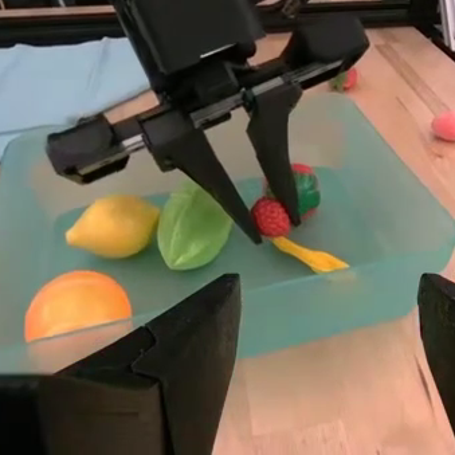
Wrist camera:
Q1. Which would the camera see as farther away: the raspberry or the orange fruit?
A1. The raspberry.

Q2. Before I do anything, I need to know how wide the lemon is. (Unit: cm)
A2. 4.7 cm.

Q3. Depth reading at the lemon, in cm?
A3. 28.3 cm.

